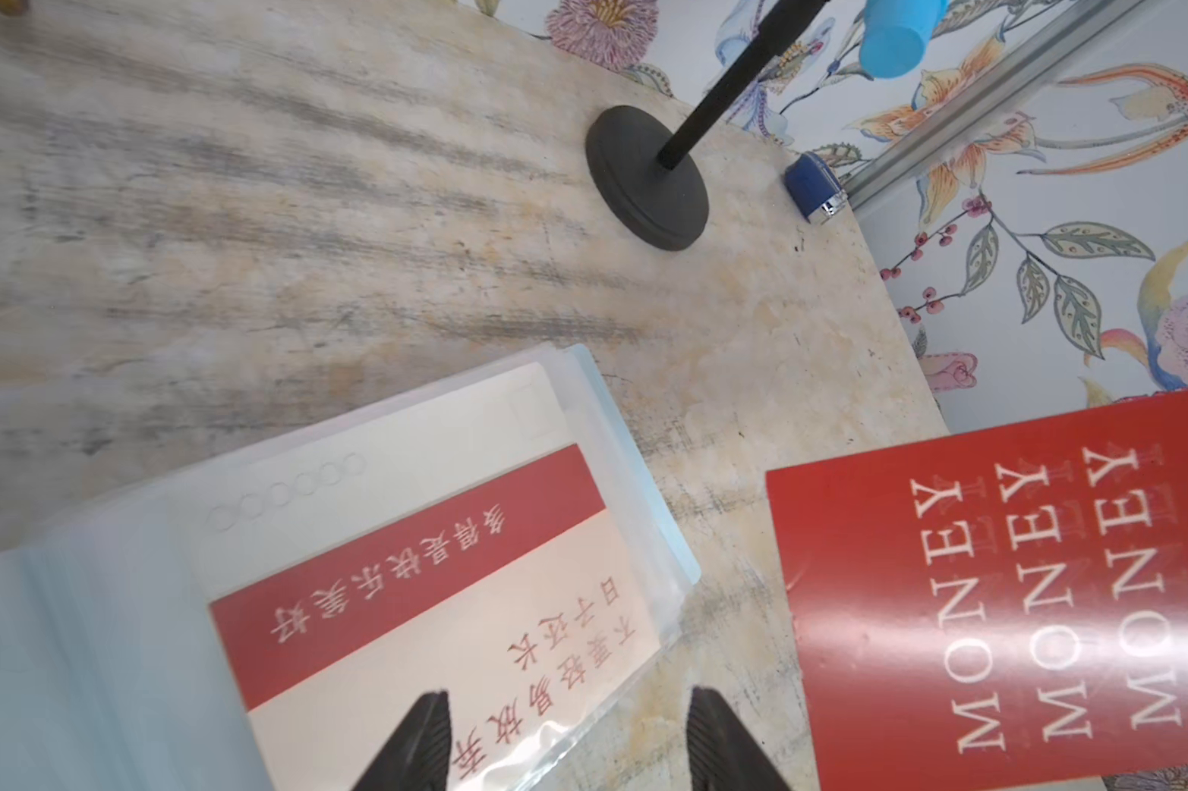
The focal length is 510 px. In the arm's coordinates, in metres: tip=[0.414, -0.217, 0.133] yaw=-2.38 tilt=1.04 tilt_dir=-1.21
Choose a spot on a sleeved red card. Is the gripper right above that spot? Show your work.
Sleeved red card: pixel (1038, 579)
Going straight down, the gripper lands at: (391, 710)
Offset right in the image ≈ 0.115 m
Offset up in the image ≈ 0.029 m
Image right, in the arm's axes = (cos(yaw), sin(yaw)) = (cos(-2.38), sin(-2.38)) = (-0.724, -0.690)
Image up, in the arm's axes = (-sin(yaw), cos(yaw)) = (0.690, -0.724)
Move = offset right × image right + offset up × image up = 0.115 × (-0.724, -0.690) + 0.029 × (0.690, -0.724) = (-0.063, -0.100) m
Goal = tip + move = (0.414, -0.217) + (-0.063, -0.100) = (0.351, -0.317) m
Length of the move = √((-0.063)² + (-0.100)²) = 0.118 m
Lined up (within 0.02 m)? 0.118 ≥ 0.02, so no
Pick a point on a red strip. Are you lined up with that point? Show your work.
Red strip: pixel (546, 497)
Going straight down, the gripper lands at: (391, 710)
Offset right in the image ≈ 0.043 m
Offset up in the image ≈ 0.075 m
Image right, in the arm's axes = (cos(yaw), sin(yaw)) = (cos(-2.38), sin(-2.38)) = (-0.724, -0.690)
Image up, in the arm's axes = (-sin(yaw), cos(yaw)) = (0.690, -0.724)
Move = offset right × image right + offset up × image up = 0.043 × (-0.724, -0.690) + 0.075 × (0.690, -0.724) = (0.021, -0.084) m
Goal = tip + move = (0.414, -0.217) + (0.021, -0.084) = (0.435, -0.301) m
Length of the move = √(0.021² + (-0.084)²) = 0.087 m
Lined up (within 0.02 m)? 0.087 ≥ 0.02, so no
